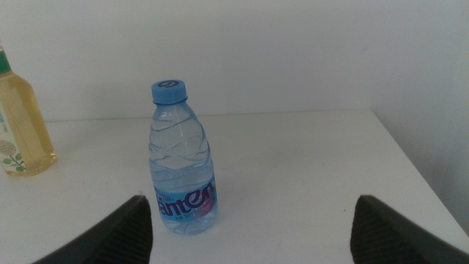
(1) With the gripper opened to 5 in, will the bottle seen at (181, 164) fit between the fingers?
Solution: Yes
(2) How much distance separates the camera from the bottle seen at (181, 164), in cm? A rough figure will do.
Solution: Approximately 32 cm.
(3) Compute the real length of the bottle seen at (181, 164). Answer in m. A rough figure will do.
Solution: around 0.17 m
